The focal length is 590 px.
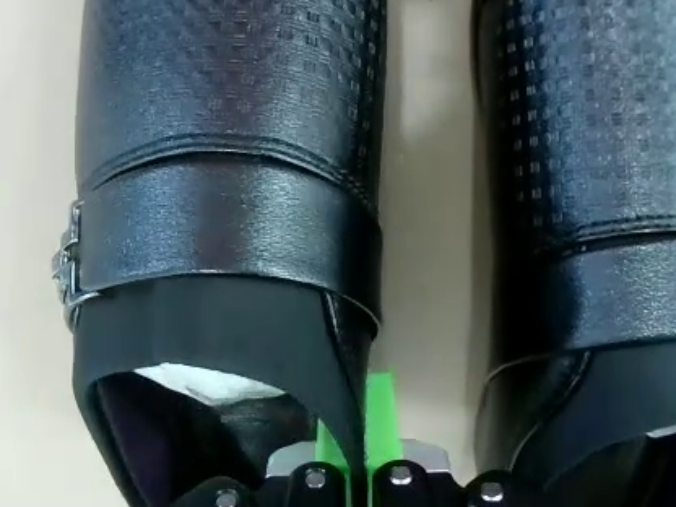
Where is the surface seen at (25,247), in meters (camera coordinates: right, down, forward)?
(-0.119, -0.002, 0.203)

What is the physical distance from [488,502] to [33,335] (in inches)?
7.68

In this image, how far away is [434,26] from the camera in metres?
0.17

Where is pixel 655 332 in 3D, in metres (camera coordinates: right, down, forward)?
(0.064, 0.016, 0.106)

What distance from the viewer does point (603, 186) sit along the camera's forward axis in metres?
0.12

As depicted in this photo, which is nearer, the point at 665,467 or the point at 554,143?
the point at 554,143

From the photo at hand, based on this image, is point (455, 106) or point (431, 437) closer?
point (455, 106)

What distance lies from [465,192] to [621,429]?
0.327 feet

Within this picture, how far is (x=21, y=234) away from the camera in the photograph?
0.658 feet

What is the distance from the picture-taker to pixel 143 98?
11.6 centimetres

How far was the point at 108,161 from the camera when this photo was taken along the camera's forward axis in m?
0.12

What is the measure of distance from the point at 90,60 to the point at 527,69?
0.10 m

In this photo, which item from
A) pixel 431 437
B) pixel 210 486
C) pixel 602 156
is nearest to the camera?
pixel 210 486

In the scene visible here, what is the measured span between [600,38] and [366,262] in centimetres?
7.4

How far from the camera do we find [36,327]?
216 mm

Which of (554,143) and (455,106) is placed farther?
(455,106)

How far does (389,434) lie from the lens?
0.387 ft

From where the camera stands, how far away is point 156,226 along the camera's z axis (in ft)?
0.35

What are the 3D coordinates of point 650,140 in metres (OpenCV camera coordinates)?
(0.068, -0.024, 0.114)

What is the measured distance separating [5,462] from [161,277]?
0.718 ft

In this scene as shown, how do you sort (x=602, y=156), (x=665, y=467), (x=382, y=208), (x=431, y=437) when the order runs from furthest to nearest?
(x=431, y=437) > (x=382, y=208) > (x=665, y=467) > (x=602, y=156)

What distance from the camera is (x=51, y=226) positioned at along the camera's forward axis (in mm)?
199

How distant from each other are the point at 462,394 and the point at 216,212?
0.15 meters
